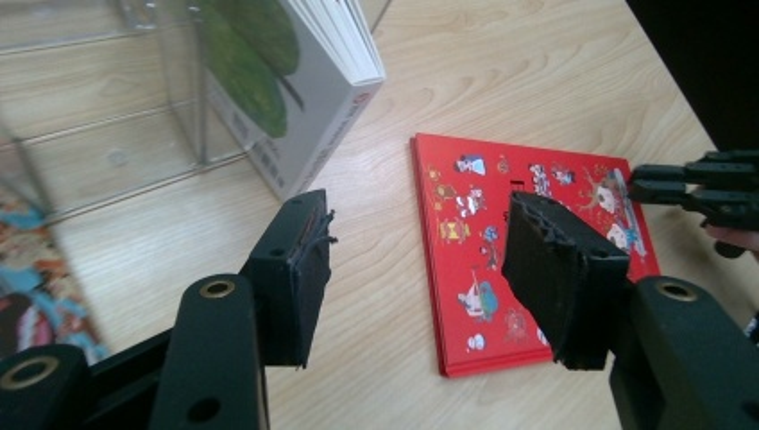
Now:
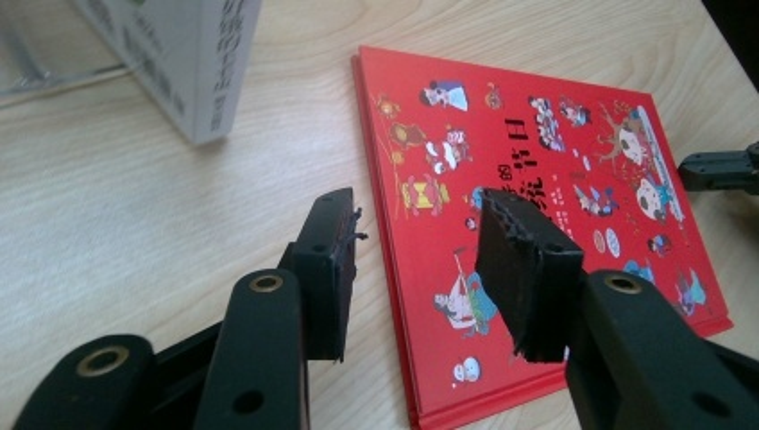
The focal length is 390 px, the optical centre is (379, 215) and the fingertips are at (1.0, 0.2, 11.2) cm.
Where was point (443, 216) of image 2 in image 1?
[465, 244]
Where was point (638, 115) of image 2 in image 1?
[614, 176]
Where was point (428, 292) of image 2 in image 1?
[454, 292]
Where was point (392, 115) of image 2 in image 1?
[436, 179]
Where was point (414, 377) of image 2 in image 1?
[443, 341]
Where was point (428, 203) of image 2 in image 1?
[456, 236]
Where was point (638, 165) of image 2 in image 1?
[610, 213]
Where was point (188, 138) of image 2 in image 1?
[281, 198]
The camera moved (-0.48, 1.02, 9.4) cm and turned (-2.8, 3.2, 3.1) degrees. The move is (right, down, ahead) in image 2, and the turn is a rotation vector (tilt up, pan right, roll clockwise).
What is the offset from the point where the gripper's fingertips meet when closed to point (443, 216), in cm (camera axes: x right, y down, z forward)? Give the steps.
Match in image 1: (465, 244)
Lens distortion: small
With the camera's turn undone = (465, 244) rotated by (2.8, -3.2, -3.1) degrees = (443, 221)
Disparity in y = 221 - 216 = 5 px, too small to triangulate
Depth by eye ≈ 18.5 cm
Right of the camera = (x - centre x) * depth / focal length = (443 - 379) * 18.5 / 390 = 3.0 cm
Down from the camera = (y - centre y) * depth / focal length = (216 - 215) * 18.5 / 390 = 0.0 cm
Offset = (right, down, depth) - fingertips = (3.0, 0.0, 18.5) - (1.0, 0.2, 11.2) = (2.0, -0.2, 7.3) cm
If I closed now, would that point be between the fingertips? no
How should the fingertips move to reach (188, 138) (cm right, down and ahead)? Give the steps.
Match in image 1: (281, 198)
Lens distortion: small
With the camera's turn undone = (281, 198) rotated by (2.8, -3.2, -3.1) degrees = (256, 184)
Disparity in x = 256 - 188 = 68 px
Pixels from centre = 256 - 379 = -123 px
Depth = (focal length * move right - pixels from centre * move ahead) / disparity = (390 * (-0.48) - (-123) * 9.4) / 68 = (-187.2 - (-1156.2)) / 68 = 969 / 68 = 14.2 cm
Right of the camera = (x - centre x) * depth / focal length = (188 - 379) * 14.2 / 390 = -7.0 cm
Down from the camera = (y - centre y) * depth / focal length = (138 - 215) * 14.2 / 390 = -2.8 cm
Offset = (right, down, depth) - fingertips = (-7.0, -2.8, 14.2) - (1.0, 0.2, 11.2) = (-8.0, -3.0, 3.0) cm
If I closed now, would that point be between the fingertips? no
